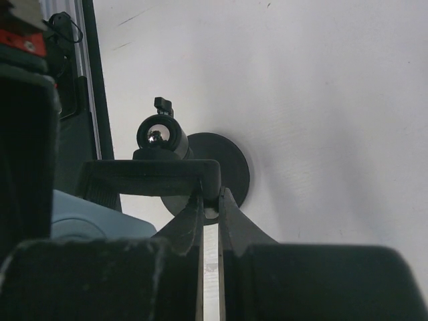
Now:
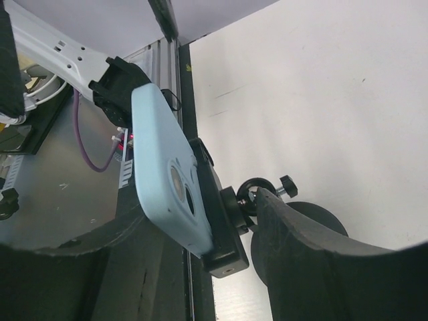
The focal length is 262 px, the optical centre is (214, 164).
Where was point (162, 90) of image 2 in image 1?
[57, 15]
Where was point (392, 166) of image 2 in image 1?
[281, 107]
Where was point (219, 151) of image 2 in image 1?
[124, 92]
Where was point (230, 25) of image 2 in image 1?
out of view
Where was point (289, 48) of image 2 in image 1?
out of view
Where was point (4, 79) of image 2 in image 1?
moved
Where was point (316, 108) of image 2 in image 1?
[219, 40]
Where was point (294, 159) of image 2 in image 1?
[195, 100]
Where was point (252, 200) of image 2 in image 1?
moved
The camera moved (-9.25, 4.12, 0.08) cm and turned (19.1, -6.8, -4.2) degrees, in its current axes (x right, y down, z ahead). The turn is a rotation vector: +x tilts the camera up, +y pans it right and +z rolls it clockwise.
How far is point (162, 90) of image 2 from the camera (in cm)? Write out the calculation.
Match in image 1: (57, 15)
Lens distortion: small
Corrected for the turn = (57, 15) rotated by (-19.1, 6.8, 4.2) degrees = (118, 112)
Parallax in x = 118 - 162 = -44 px
Pixels from centre = 118 - 214 = -96 px
Depth = (focal length · move right - pixels from centre · move ahead) / parallax = (262 · (-9.25) - (-96) · 0.08) / (-44) = (-2423.5 - (-7.68)) / (-44) = -2415.82 / (-44) = 54.9 cm
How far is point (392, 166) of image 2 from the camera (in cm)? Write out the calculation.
Match in image 1: (281, 107)
Lens distortion: small
Corrected for the turn = (281, 107) rotated by (-19.1, 6.8, 4.2) degrees = (315, 201)
Parallax in x = 315 - 392 = -77 px
Pixels from centre = 315 - 214 = 101 px
Depth = (focal length · move right - pixels from centre · move ahead) / parallax = (262 · (-9.25) - 101 · 0.08) / (-77) = (-2423.5 - 8.08) / (-77) = -2431.58 / (-77) = 31.6 cm
